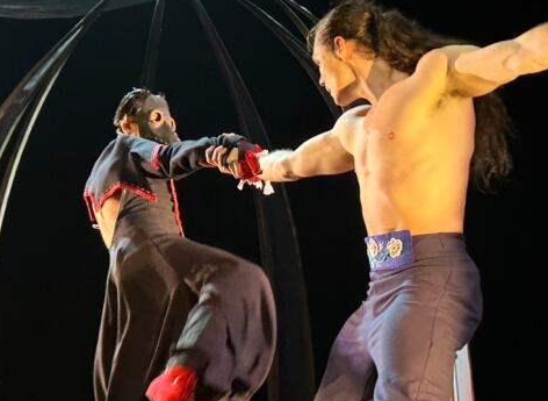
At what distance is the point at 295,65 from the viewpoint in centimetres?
600

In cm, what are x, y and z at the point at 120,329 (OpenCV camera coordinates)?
(-41, 34, 267)

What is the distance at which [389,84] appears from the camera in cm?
219

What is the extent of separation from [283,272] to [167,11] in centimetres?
187

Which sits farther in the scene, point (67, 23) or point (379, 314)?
point (67, 23)

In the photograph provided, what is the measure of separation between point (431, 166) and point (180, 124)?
4097 millimetres

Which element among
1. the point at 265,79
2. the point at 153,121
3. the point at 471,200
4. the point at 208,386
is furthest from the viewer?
the point at 265,79

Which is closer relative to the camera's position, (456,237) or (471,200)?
(456,237)

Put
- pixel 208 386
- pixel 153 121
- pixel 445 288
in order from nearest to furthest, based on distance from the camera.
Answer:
pixel 445 288 → pixel 208 386 → pixel 153 121

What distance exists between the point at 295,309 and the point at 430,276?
350cm

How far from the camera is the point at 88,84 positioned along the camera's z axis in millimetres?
6106

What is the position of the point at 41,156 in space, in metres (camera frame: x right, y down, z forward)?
(-1.41, -0.27, 6.09)

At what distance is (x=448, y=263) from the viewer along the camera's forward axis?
6.52 ft

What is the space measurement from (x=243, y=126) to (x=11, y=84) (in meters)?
1.45

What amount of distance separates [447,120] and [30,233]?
14.5 ft

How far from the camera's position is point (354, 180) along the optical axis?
18.4 feet

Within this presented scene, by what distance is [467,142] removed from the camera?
6.73ft

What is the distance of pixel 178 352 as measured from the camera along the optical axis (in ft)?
8.37

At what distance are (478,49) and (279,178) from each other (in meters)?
0.64

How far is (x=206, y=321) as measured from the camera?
2.59 meters

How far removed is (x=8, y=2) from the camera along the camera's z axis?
208 inches

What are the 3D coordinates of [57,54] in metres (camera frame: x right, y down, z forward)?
(-1.10, -0.74, 5.10)
